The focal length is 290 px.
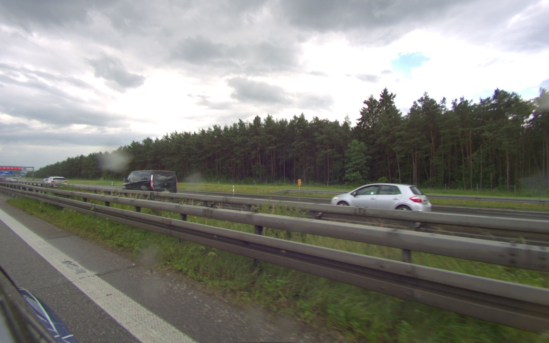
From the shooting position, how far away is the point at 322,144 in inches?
1981

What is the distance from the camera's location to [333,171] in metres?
54.0

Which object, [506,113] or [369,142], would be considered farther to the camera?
[369,142]

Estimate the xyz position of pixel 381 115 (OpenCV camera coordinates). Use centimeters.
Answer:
(2203, -1059, 5626)

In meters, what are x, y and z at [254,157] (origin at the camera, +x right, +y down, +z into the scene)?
(-3.79, -3.28, 71.18)

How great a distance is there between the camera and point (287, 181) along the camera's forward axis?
63.2 metres

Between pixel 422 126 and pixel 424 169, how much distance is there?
410 inches

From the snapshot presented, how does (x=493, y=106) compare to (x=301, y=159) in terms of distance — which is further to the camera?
(x=301, y=159)

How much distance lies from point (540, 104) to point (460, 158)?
11.5 metres

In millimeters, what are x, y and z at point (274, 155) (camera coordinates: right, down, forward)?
(804, -3102, 62380)

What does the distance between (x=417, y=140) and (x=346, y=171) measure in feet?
42.2

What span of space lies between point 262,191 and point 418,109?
1088 inches

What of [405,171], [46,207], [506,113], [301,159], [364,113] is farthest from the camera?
[364,113]

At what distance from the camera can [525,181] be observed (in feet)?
127

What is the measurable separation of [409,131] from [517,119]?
13999mm

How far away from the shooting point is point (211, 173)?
259 feet

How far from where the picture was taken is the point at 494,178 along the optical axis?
127 ft

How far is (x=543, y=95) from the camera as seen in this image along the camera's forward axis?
35897 mm

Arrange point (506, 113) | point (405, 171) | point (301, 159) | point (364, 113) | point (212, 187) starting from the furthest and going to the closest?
1. point (364, 113)
2. point (301, 159)
3. point (405, 171)
4. point (506, 113)
5. point (212, 187)

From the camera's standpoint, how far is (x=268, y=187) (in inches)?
2294

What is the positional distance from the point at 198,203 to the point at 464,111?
152 ft

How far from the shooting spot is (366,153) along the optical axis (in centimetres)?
5220

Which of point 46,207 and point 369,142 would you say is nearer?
point 46,207
